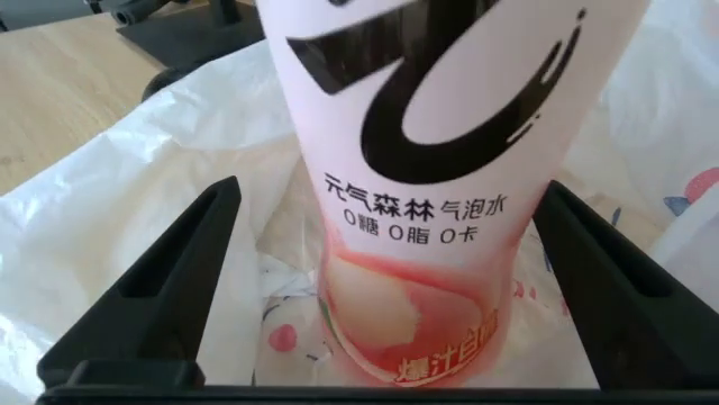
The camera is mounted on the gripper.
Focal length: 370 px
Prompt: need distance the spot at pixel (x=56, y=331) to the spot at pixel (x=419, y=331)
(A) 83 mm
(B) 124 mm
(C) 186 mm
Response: B

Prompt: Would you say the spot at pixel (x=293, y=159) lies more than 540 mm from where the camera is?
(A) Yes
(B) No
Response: B

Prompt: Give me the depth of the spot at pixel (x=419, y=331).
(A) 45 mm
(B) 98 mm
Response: B

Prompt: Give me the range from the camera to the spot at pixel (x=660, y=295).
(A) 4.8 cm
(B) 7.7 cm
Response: B

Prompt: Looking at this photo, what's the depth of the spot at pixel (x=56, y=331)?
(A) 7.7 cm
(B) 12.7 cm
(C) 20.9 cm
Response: B

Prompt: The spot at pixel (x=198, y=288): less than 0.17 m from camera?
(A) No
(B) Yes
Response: B

